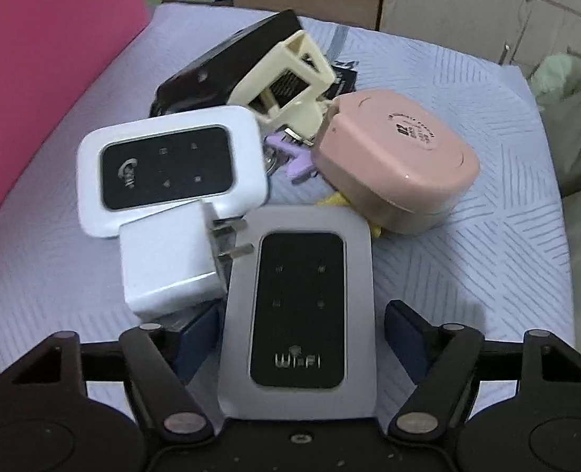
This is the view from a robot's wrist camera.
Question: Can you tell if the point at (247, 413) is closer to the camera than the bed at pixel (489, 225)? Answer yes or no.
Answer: Yes

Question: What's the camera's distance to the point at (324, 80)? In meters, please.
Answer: The depth is 0.174 meters.

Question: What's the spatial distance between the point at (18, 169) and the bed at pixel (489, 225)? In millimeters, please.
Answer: Roughly 260 millimeters.

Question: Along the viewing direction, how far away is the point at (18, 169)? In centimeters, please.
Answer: I'd say 18.8 centimeters.

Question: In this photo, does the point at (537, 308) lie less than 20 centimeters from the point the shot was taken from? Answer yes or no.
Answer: Yes

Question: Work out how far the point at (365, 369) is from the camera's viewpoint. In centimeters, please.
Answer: Maybe 12.6 centimeters.

